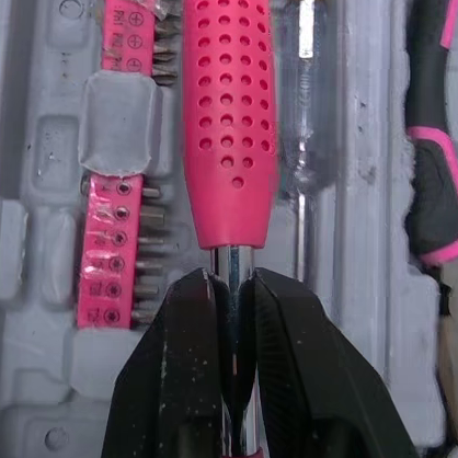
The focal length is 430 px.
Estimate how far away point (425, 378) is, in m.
0.128
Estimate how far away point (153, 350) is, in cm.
7.0
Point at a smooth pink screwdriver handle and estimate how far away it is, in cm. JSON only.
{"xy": [228, 58], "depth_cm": 10.3}
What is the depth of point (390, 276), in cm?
12.9
